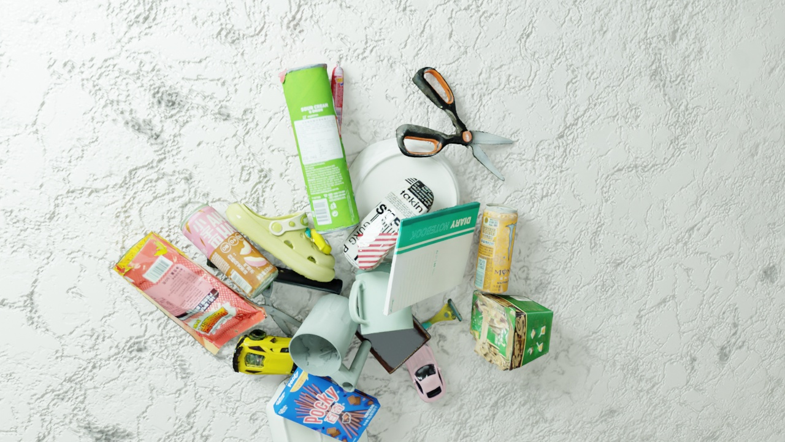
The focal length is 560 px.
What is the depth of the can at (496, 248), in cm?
95.2
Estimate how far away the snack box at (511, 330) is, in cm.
97.8
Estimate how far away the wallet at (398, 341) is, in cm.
94.4
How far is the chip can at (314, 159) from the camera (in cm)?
81.4
